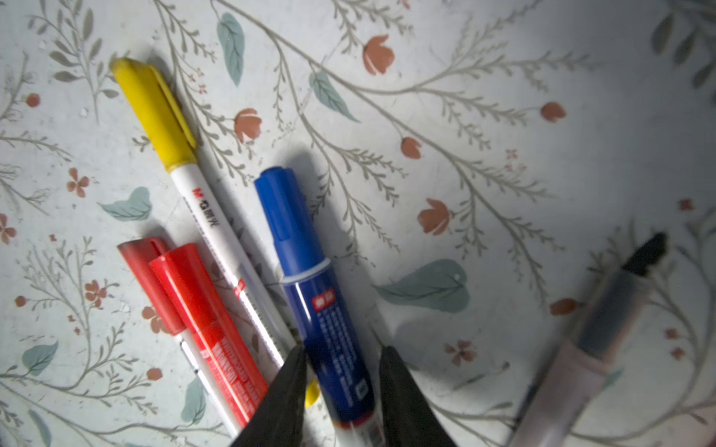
Query: Taking 4.5 centimetres as the threshold, is the point at [438, 128] beyond it from the camera? (yes/no)
Result: Yes
Query: So how far away from us is the point at [61, 316] in this picture, in centimeters? A rough figure will do.
Result: Roughly 13 centimetres
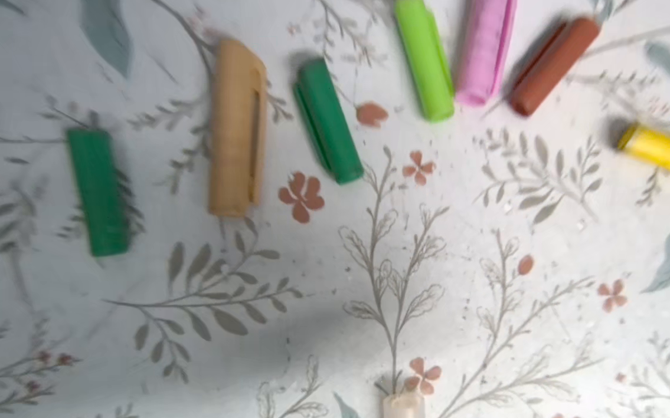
Query: Taking 35 centimetres as the threshold, is the point at [620, 321] beyond it from the camera? (yes/no)
Result: No
Query: So how far away from us is the point at [581, 59] in this picture, in centimeters? A rough figure will do.
Result: Roughly 15 centimetres
